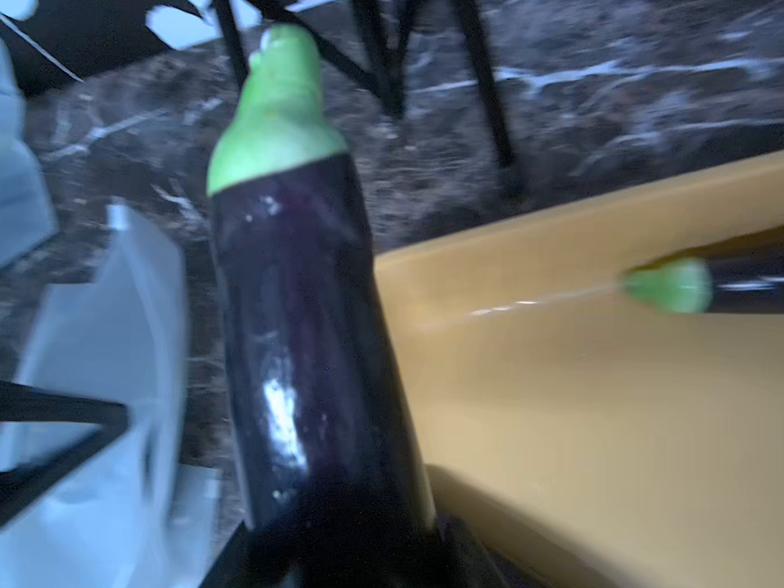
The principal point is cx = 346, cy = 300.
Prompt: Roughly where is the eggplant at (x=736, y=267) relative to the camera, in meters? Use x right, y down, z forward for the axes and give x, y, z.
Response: [0.196, -0.020, 0.195]

